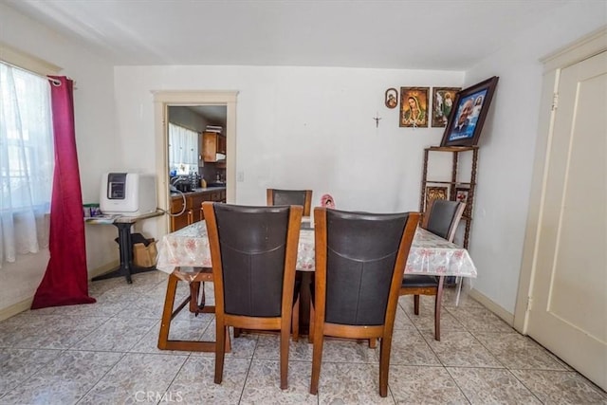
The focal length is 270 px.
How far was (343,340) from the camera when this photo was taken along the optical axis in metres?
1.80

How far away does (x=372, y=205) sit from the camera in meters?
3.03

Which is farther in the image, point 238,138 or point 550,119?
point 238,138

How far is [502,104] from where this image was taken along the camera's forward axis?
7.44 feet

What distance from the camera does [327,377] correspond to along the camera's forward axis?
1.46 meters

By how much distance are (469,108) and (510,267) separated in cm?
149

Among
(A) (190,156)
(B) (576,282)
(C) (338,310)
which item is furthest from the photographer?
(A) (190,156)

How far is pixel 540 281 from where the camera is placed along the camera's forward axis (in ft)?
5.95

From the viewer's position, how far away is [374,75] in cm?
289

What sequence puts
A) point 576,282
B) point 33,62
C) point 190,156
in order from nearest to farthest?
point 576,282 → point 33,62 → point 190,156

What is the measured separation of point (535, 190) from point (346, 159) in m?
1.64

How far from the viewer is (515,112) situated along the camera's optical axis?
2111mm

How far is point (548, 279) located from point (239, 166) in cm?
279

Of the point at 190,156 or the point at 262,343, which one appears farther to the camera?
the point at 190,156

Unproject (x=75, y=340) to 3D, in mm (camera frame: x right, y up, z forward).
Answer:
(-1468, -885, 1720)

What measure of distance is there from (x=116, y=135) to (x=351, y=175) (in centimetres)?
268

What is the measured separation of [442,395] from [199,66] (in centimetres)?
345

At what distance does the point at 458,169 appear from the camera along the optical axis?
291 centimetres

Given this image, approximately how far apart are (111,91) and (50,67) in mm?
752

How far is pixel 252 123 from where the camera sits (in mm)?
2953

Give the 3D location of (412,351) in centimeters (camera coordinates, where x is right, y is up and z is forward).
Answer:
(69, -95, 170)

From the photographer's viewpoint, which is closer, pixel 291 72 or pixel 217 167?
pixel 291 72

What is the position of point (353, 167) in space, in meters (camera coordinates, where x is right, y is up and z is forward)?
(0.56, 0.39, 2.98)
